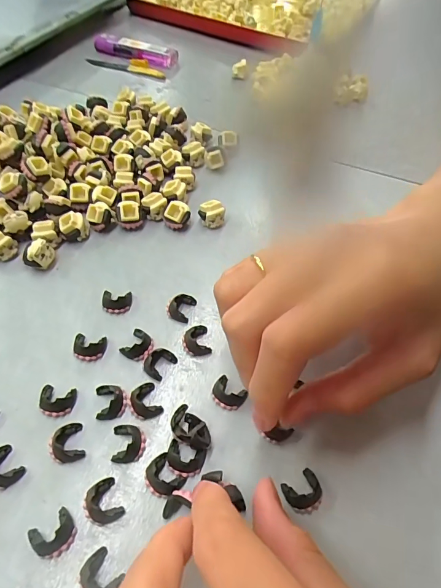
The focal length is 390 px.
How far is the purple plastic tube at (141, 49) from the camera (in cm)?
37.8
